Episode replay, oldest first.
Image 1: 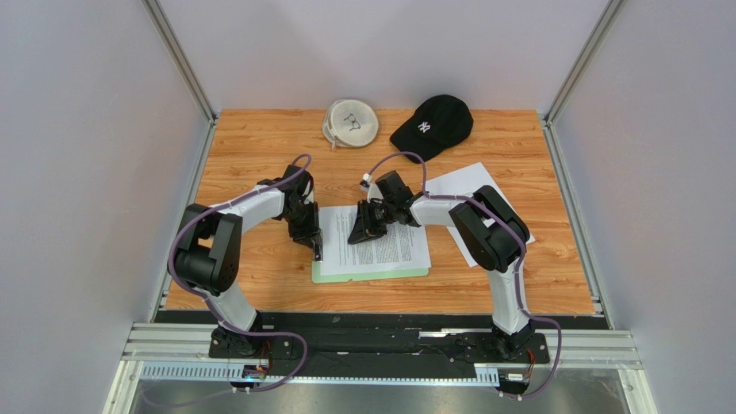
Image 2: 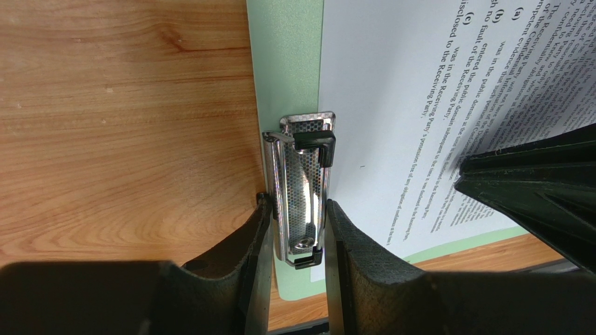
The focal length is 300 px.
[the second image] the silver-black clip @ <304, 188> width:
27 mm
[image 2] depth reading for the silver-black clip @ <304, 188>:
136 mm
